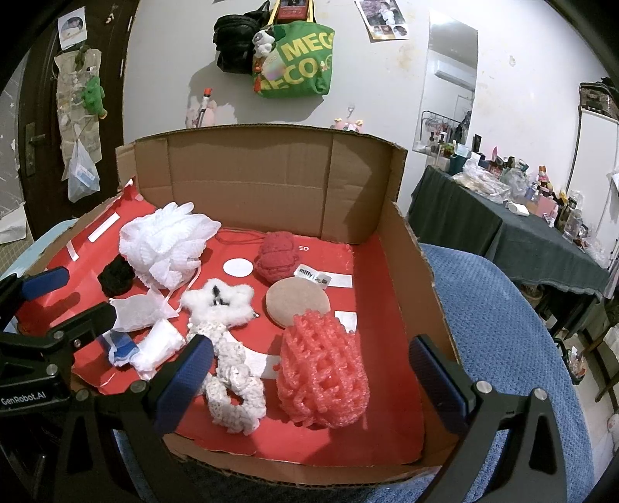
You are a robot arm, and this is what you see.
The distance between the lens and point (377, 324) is 19 centimeters.
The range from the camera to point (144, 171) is 26 centimeters.
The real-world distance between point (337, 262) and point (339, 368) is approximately 18 centimeters.
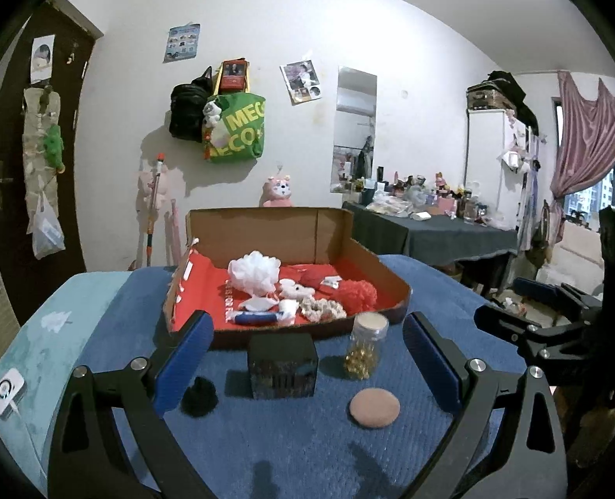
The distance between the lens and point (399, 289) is 37 centimeters.
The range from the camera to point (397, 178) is 158 centimeters.
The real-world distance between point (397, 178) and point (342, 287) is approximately 143 centimeters.
